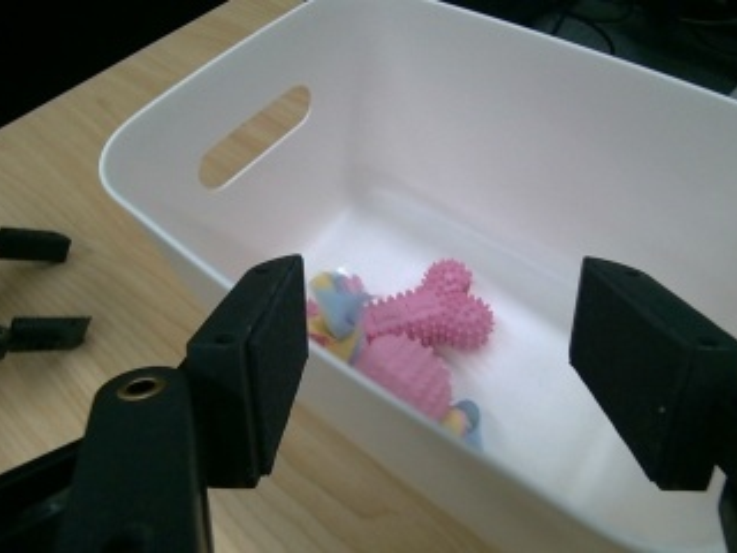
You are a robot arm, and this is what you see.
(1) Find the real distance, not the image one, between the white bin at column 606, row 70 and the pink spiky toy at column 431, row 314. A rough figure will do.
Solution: 15 centimetres
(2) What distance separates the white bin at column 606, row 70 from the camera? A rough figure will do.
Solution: 22 centimetres
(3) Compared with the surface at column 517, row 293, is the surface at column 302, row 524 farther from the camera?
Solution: no
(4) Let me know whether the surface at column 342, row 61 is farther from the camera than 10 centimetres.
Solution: yes
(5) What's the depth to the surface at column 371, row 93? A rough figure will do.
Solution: 31 centimetres
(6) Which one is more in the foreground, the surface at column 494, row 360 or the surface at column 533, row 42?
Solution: the surface at column 533, row 42
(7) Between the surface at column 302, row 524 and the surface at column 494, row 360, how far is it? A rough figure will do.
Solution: 14 centimetres
